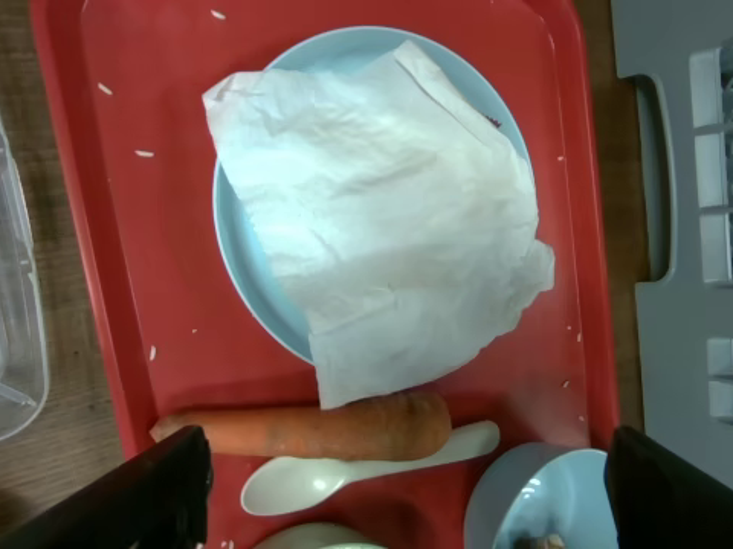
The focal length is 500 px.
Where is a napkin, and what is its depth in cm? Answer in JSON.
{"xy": [379, 176], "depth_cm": 23.6}
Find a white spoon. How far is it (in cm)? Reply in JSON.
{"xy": [292, 482], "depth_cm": 25.2}
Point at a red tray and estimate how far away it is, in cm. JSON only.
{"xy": [153, 48], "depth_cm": 22.5}
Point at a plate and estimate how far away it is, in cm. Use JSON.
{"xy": [339, 51], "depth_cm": 24.1}
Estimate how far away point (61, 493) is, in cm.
22.0
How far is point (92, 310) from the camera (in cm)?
21.7
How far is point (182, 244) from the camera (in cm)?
23.4
